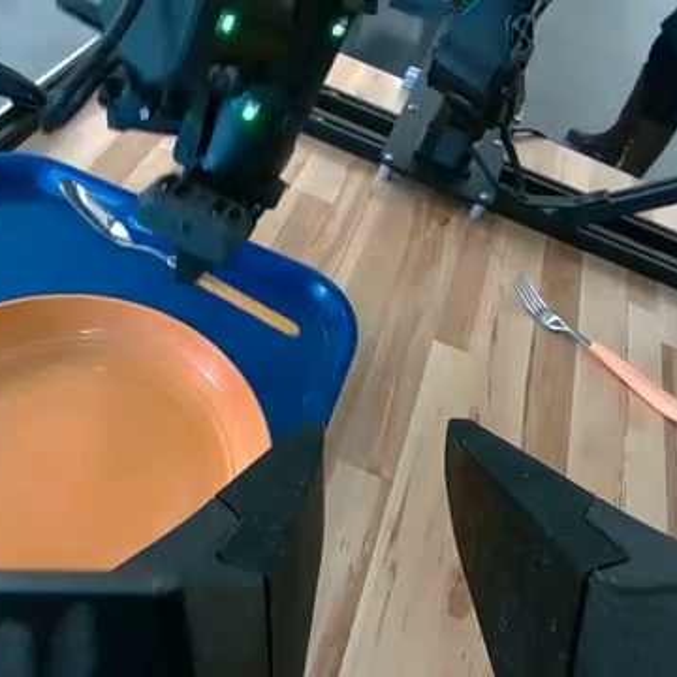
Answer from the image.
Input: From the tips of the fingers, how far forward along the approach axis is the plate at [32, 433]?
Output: approximately 25.0 cm
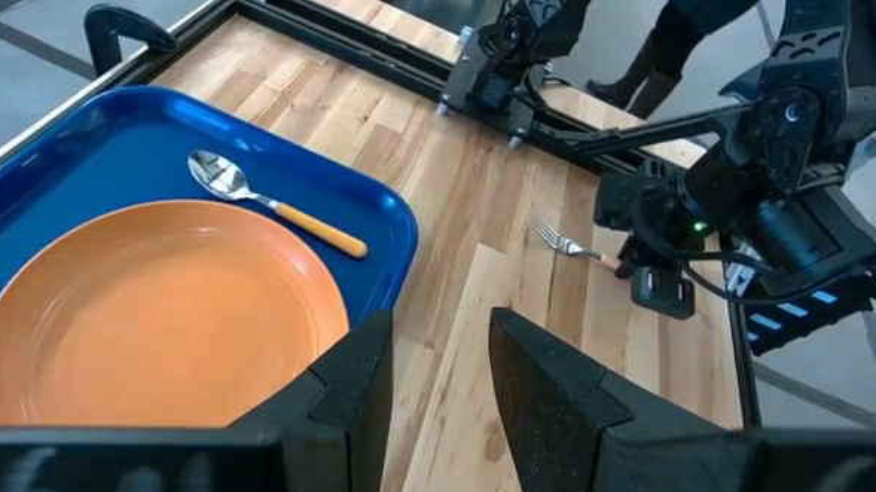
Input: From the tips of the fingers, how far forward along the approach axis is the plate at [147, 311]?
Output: approximately 24.9 cm
